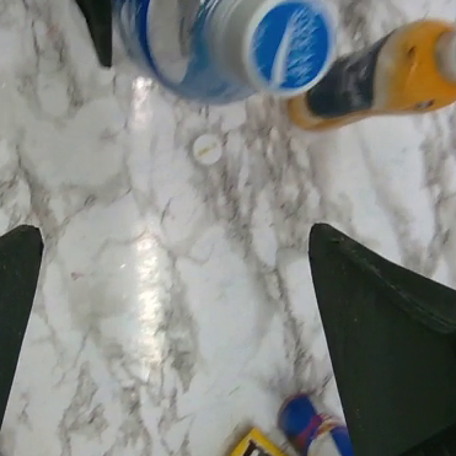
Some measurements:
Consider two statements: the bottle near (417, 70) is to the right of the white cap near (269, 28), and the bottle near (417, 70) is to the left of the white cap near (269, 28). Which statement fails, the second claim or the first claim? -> The second claim.
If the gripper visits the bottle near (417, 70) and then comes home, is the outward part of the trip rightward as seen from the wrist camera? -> Yes.
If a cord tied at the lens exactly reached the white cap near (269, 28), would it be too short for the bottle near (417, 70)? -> Yes.
